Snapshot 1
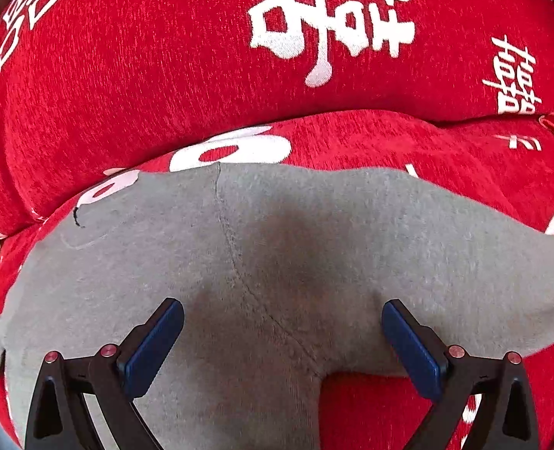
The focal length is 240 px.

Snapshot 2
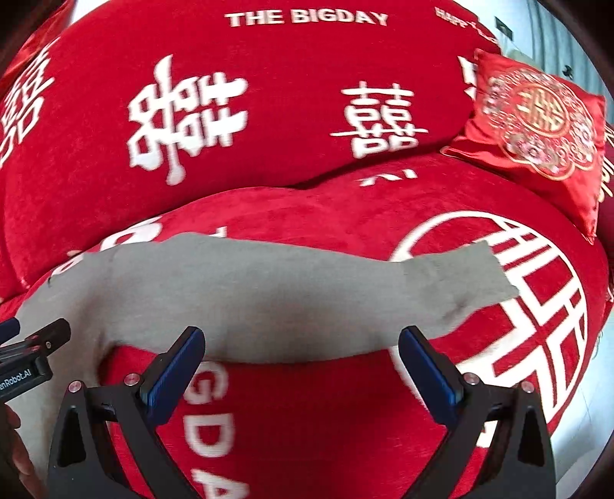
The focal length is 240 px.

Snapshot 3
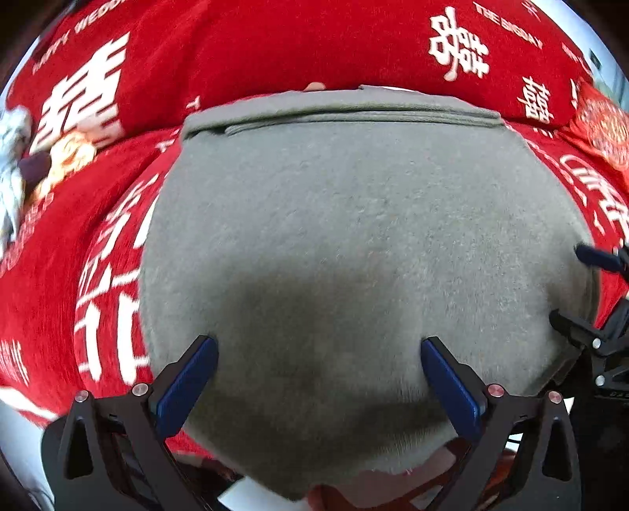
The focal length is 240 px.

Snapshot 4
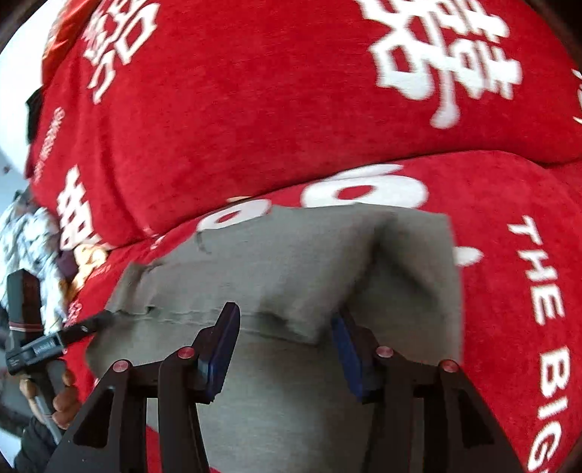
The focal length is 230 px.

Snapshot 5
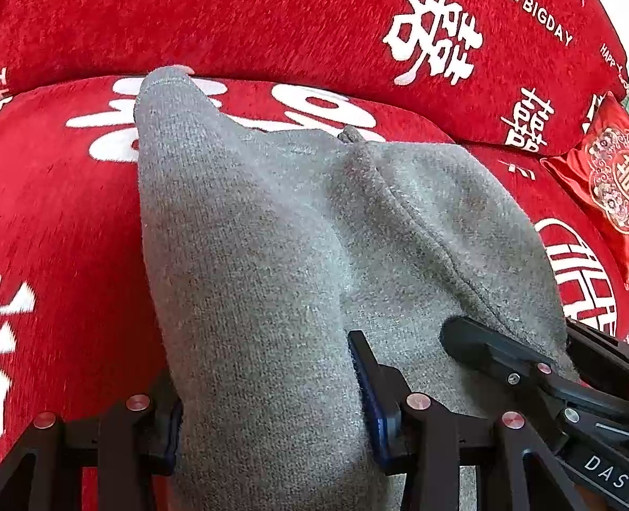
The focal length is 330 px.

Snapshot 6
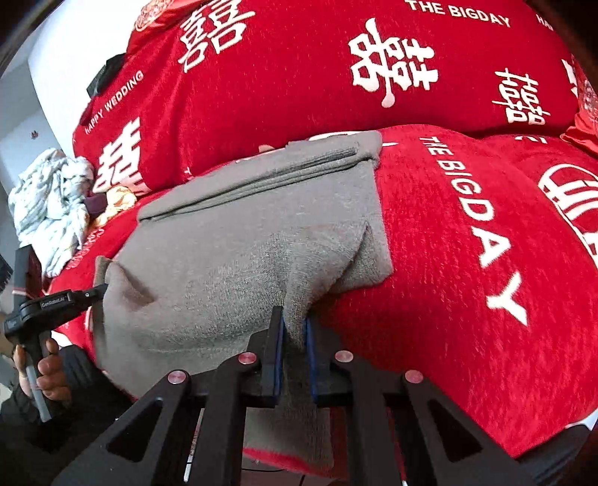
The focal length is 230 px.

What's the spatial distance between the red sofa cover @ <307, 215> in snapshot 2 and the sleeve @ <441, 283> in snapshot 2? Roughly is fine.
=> 158mm.
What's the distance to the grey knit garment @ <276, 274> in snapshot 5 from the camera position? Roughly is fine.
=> 95mm.
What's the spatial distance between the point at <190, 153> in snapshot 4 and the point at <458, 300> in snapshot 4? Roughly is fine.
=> 324mm.
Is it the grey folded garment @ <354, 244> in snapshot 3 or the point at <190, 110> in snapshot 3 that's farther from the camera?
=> The point at <190, 110> in snapshot 3.
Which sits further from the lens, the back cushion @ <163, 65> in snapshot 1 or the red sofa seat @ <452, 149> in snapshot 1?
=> The red sofa seat.
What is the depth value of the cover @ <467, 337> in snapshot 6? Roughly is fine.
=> 100mm.
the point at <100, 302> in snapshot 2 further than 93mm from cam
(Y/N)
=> Y.
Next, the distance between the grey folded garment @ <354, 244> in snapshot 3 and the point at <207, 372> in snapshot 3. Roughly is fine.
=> 98mm.
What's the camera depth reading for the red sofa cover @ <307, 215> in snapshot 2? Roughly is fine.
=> 260mm.
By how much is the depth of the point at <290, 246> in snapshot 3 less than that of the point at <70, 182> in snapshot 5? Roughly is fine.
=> 67mm.
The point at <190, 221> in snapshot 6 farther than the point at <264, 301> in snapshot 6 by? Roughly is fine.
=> 140mm.
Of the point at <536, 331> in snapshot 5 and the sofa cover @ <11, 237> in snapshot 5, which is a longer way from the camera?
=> The sofa cover @ <11, 237> in snapshot 5.
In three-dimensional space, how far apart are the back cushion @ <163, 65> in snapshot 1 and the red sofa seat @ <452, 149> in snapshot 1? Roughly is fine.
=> 331mm.
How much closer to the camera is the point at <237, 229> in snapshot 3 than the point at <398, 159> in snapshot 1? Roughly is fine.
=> 65mm.
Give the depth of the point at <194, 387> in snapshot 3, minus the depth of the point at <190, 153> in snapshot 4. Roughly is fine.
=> -191mm.
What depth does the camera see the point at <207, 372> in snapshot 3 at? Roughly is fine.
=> 93mm.
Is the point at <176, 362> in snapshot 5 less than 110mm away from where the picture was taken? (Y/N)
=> Y.
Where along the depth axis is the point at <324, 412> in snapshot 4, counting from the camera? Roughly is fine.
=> 103mm.
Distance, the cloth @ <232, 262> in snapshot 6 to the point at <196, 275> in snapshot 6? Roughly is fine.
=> 41mm.
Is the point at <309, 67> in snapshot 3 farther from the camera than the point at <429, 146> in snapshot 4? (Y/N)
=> Y.
